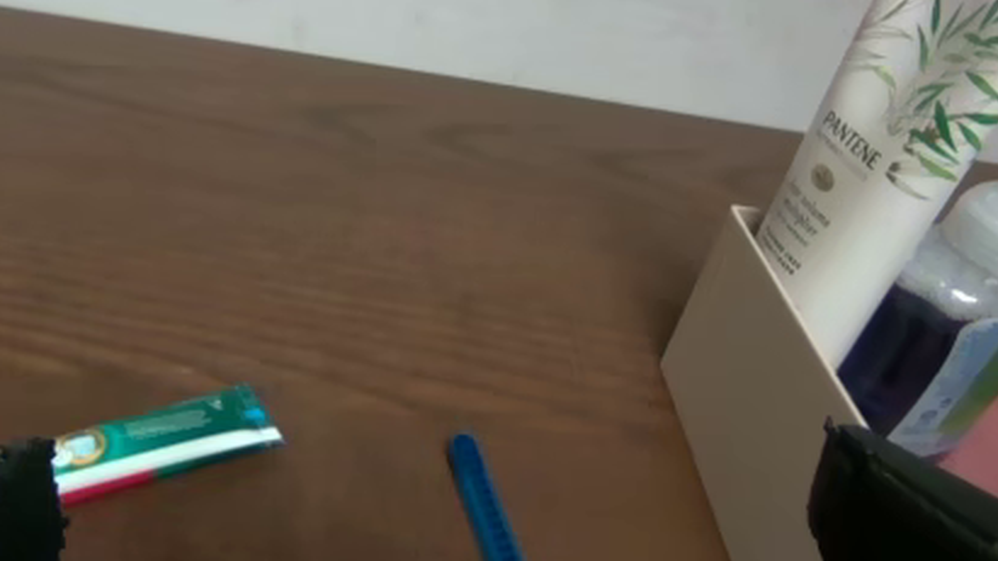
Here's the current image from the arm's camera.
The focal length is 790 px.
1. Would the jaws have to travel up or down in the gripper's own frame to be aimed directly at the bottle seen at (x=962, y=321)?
Down
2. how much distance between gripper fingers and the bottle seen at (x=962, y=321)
26.8 cm
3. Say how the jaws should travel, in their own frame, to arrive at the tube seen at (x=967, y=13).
Right 16.4 cm; up 1.8 cm; forward 16.5 cm
